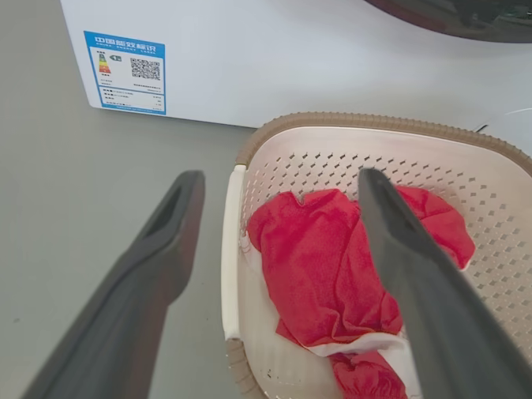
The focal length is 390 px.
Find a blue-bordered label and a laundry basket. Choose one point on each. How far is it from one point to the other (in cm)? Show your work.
Blue-bordered label: pixel (125, 58), depth ≈ 36.2 cm
Laundry basket: pixel (305, 156), depth ≈ 36.4 cm
Offset in the image plane ≈ 19.1 cm
Depth offset = 36.4 − 36.2 = 0.2 cm
Total distance = √(offset in the image plane² + depth offset²) = √(19.1² + 0.2²) = 19.1 cm
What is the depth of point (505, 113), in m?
0.395
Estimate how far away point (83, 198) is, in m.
0.393
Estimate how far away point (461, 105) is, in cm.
39.0
